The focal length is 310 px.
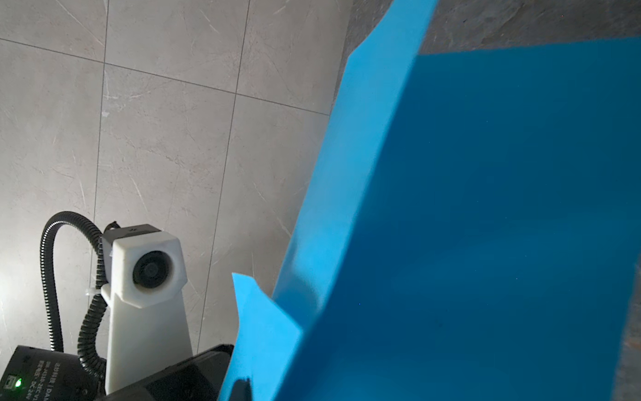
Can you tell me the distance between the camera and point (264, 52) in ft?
2.097

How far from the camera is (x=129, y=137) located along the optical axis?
568mm

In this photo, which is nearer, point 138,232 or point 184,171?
point 138,232

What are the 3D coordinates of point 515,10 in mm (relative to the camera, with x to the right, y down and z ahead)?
(151, -142, 298)

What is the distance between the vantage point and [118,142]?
56.2 centimetres

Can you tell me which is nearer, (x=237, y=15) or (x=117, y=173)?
(x=117, y=173)

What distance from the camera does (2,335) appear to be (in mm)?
539

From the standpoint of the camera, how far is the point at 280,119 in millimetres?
671

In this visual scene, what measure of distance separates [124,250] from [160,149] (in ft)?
1.751

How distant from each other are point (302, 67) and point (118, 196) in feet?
1.521

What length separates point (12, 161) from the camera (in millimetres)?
498

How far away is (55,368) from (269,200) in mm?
536

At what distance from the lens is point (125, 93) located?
55.3cm

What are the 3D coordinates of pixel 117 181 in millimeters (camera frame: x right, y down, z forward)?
(-419, -38, 572)

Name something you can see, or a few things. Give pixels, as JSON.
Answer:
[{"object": "paper", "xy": [477, 227]}]

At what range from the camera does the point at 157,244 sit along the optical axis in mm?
144

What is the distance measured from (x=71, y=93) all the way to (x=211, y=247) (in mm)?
399

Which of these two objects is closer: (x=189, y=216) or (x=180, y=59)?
(x=180, y=59)
